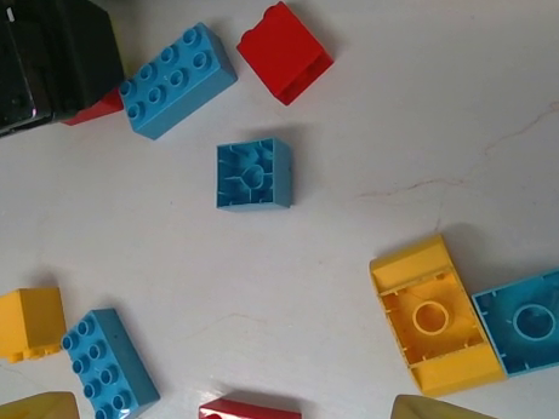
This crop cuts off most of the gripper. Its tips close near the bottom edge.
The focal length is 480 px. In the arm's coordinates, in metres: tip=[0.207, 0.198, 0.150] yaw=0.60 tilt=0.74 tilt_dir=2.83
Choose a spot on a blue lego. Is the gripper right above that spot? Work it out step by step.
Blue lego: pixel (190, 72)
Going straight down, the gripper lands at: (384, 346)
Gap right in the picture ≈ -0.091 m
Gap up in the picture ≈ 0.141 m
Picture right, in the arm's axes = (cos(yaw), sin(yaw)) = (cos(0.60), sin(0.60)) = (0.825, 0.565)
Picture up, in the arm's axes = (-sin(yaw), cos(yaw)) = (-0.565, 0.825)
Move = gap right × picture right + gap up × picture up = -0.091 × (0.825, 0.565) + 0.141 × (-0.565, 0.825) = (-0.155, 0.065) m
New position = tip + move = (0.207, 0.198) + (-0.155, 0.065) = (0.052, 0.263) m
Distance to move = √((-0.155)² + 0.065²) = 0.168 m
Lined up (within 0.02 m)? 0.168 ≥ 0.02, so no
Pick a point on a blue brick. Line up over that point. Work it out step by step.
Blue brick: pixel (538, 325)
Going straight down, the gripper lands at: (384, 346)
Gap right in the picture ≈ 0.059 m
Gap up in the picture ≈ 0.013 m
Picture right, in the arm's axes = (cos(yaw), sin(yaw)) = (cos(0.60), sin(0.60)) = (0.825, 0.565)
Picture up, in the arm's axes = (-sin(yaw), cos(yaw)) = (-0.565, 0.825)
Move = gap right × picture right + gap up × picture up = 0.059 × (0.825, 0.565) + 0.013 × (-0.565, 0.825) = (0.041, 0.044) m
New position = tip + move = (0.207, 0.198) + (0.041, 0.044) = (0.248, 0.242) m
Distance to move = √(0.041² + 0.044²) = 0.060 m
Already lined up (within 0.02 m)? 0.060 ≥ 0.02, so no
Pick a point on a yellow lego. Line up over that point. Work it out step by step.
Yellow lego: pixel (446, 350)
Going straight down, the gripper lands at: (384, 346)
Gap right in the picture ≈ 0.028 m
Gap up in the picture ≈ 0.002 m
Picture right, in the arm's axes = (cos(yaw), sin(yaw)) = (cos(0.60), sin(0.60)) = (0.825, 0.565)
Picture up, in the arm's axes = (-sin(yaw), cos(yaw)) = (-0.565, 0.825)
Move = gap right × picture right + gap up × picture up = 0.028 × (0.825, 0.565) + 0.002 × (-0.565, 0.825) = (0.022, 0.017) m
New position = tip + move = (0.207, 0.198) + (0.022, 0.017) = (0.229, 0.215) m
Distance to move = √(0.022² + 0.017²) = 0.028 m
Already lined up (within 0.02 m)? 0.028 ≥ 0.02, so no
